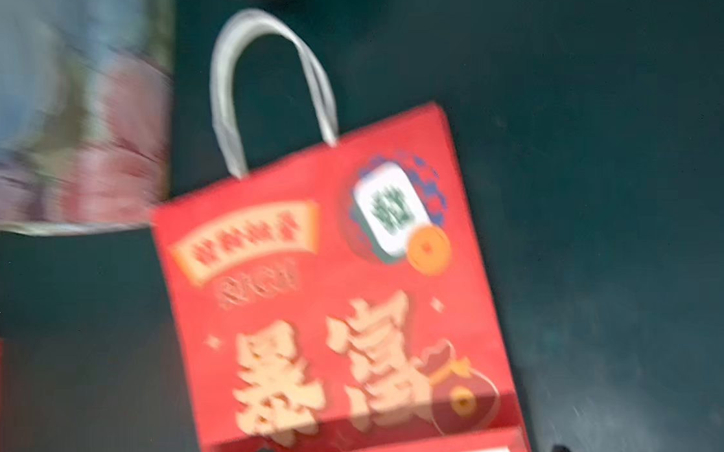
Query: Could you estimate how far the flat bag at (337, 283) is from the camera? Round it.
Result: 11 inches
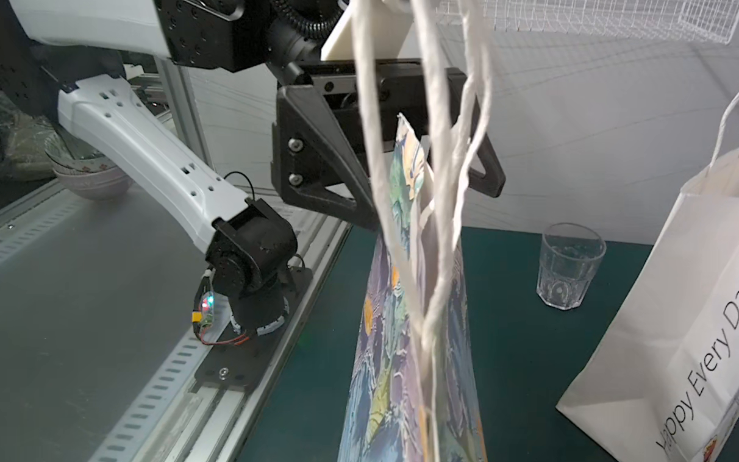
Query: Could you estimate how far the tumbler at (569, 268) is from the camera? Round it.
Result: 20 inches
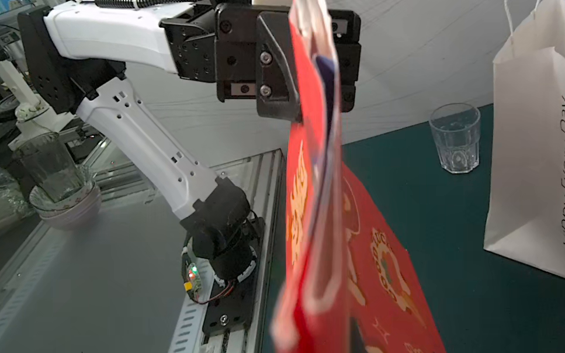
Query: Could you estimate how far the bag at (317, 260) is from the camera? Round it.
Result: 3 inches
